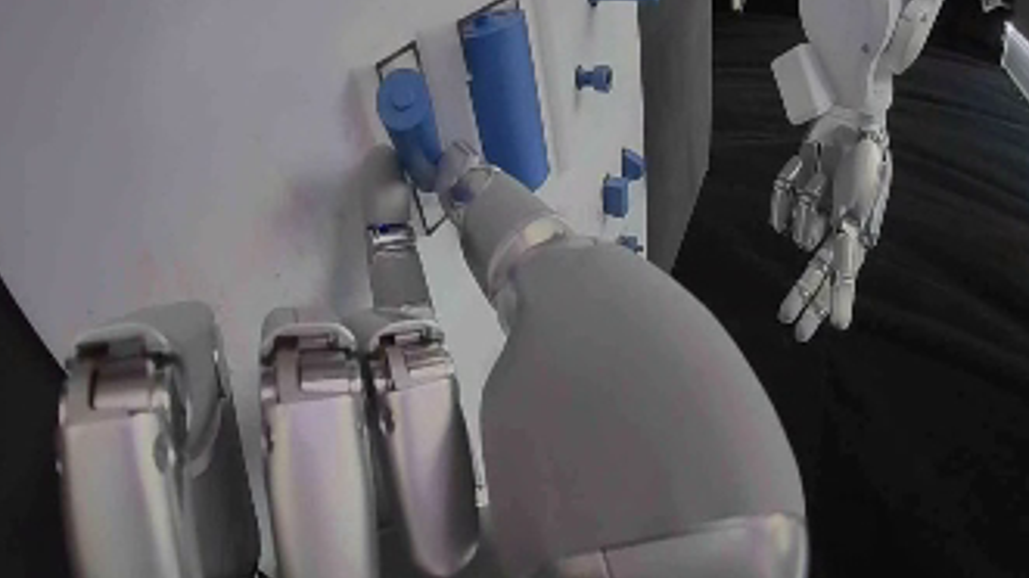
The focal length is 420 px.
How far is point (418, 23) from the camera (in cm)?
14.7
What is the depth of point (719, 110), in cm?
155.6
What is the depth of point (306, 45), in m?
0.115
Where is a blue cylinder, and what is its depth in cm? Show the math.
Pixel: (498, 63)
Endpoints: (475, 106), (536, 95)
Apparent span = sqrt((536 - 475)^2 + (106 - 95)^2) = 62 px
Physical span ≈ 2.4 cm
Distance from the camera = focal length * physical span / apparent span = 420 * 2.4 / 62 = 16.3 cm
